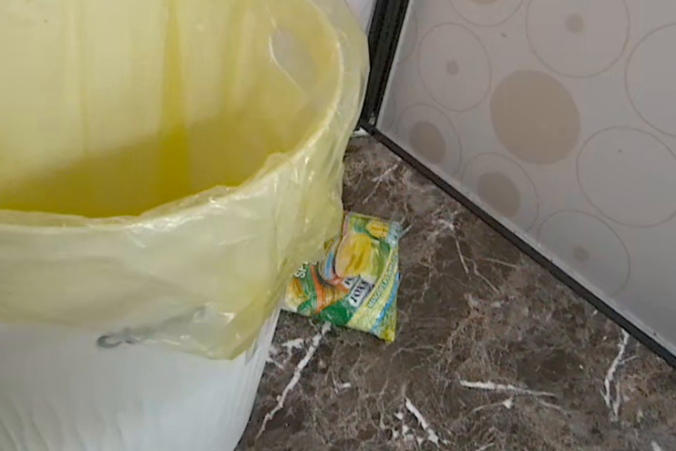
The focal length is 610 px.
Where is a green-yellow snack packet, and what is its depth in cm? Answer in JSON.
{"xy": [343, 287], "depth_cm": 55.9}
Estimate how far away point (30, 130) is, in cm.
45.9
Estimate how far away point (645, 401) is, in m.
0.544
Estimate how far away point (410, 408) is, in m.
0.510
